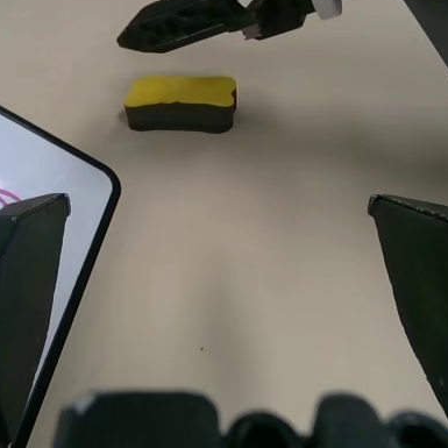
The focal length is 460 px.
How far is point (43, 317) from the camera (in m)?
0.084
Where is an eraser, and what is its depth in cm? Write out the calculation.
Position in the image: (180, 105)
Opposite edges: (123, 104), (235, 104)
Apparent span = 235 - 123 = 112 px
Physical span ≈ 7.3 cm
Depth = focal length * physical span / apparent span = 460 * 7.3 / 112 = 30.0 cm
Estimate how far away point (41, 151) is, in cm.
20.7
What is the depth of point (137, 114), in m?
0.300
